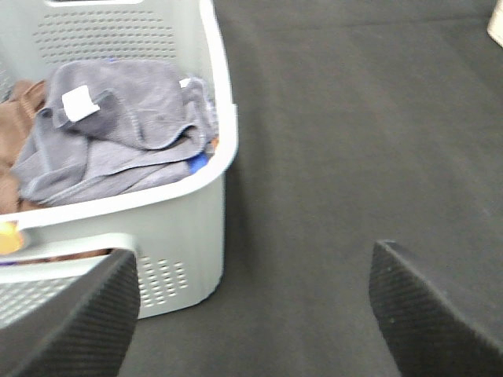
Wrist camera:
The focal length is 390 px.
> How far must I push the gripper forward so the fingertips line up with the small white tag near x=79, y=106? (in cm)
27.3
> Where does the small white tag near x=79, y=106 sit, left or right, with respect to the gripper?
left
